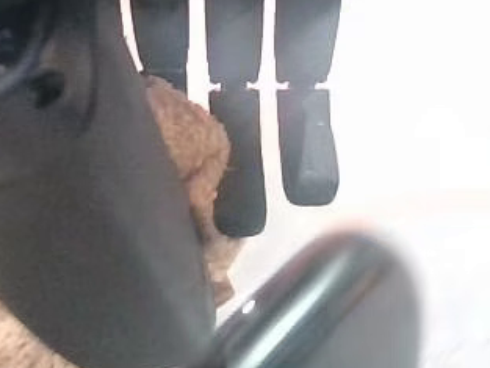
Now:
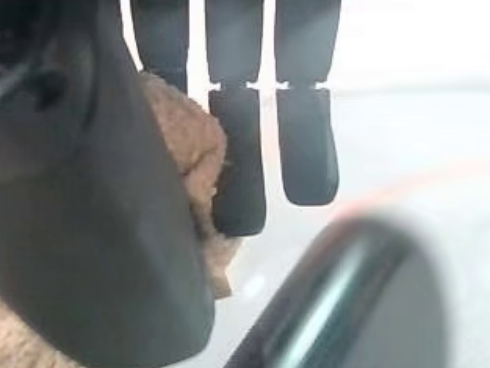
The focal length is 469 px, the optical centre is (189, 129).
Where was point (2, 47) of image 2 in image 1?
on the gripper
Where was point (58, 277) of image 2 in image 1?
on the gripper
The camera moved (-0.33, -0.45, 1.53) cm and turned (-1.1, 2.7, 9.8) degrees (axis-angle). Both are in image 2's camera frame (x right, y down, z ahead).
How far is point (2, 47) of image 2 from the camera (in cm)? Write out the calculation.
Same point in image 1: it moves with the camera, so can't triangulate
Depth by eye ≈ 5.2 cm
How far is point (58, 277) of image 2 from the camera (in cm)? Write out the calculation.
Same point in image 1: it moves with the camera, so can't triangulate
Depth by eye ≈ 6.8 cm
